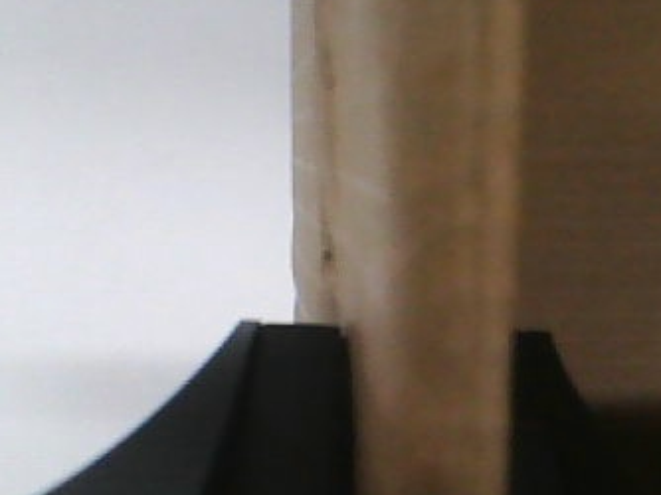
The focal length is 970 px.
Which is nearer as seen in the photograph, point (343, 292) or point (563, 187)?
point (343, 292)

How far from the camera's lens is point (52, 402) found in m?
0.384

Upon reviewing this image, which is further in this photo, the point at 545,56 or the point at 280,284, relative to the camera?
the point at 280,284

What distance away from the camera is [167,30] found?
0.391m

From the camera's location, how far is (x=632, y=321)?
0.311 m

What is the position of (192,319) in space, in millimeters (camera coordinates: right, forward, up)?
(-54, 392, -28)

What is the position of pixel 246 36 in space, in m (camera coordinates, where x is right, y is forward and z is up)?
(-0.034, 0.393, 0.086)

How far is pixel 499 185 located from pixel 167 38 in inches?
13.55

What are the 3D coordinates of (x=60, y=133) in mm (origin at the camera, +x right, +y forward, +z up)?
(-105, 386, 45)

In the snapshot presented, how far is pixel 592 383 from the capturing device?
0.310 meters

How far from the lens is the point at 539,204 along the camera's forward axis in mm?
302

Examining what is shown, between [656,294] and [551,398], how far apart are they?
0.742 feet

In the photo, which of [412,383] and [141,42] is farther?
[141,42]

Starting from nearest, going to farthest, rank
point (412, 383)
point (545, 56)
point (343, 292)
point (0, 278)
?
point (412, 383) → point (343, 292) → point (545, 56) → point (0, 278)

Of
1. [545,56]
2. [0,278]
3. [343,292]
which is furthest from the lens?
[0,278]

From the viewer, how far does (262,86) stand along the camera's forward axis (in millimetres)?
395

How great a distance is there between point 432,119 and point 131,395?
1.115 feet

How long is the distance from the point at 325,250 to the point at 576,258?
0.196 metres

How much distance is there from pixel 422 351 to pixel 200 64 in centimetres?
33.4

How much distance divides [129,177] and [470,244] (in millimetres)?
337

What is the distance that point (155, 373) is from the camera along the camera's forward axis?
39.1 cm

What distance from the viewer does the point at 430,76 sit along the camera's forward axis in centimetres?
6.7

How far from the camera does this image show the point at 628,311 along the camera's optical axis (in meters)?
0.310
